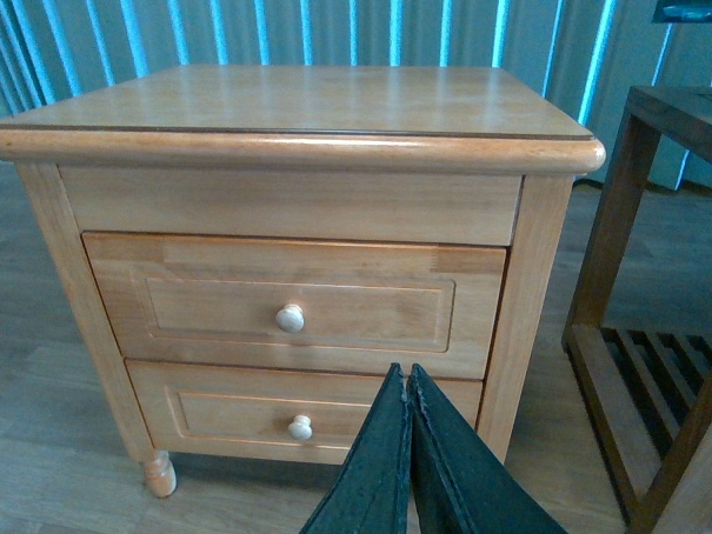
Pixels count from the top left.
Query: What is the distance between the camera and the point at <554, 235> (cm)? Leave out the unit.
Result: 37.6
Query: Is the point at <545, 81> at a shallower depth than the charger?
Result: No charger in view.
